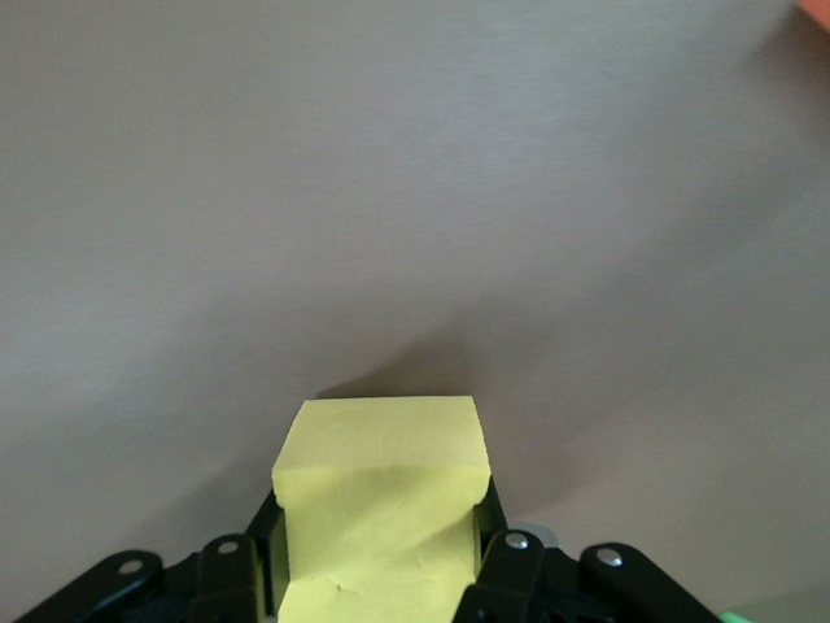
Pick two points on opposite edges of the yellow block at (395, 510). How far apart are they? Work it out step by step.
True span ≈ 5.0 cm
Opposite edges: (284, 510), (471, 510)
Apparent span = 471 - 284 = 187 px
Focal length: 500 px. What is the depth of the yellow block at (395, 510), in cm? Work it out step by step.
Distance from the camera = focal length × true span / apparent span = 500 × 5.0 / 187 = 13.4 cm
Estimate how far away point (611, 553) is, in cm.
10.6
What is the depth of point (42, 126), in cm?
17.6
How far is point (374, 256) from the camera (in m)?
0.185
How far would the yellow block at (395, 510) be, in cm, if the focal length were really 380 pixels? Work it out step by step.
Distance from the camera = focal length × true span / apparent span = 380 × 5.0 / 187 = 10.2 cm
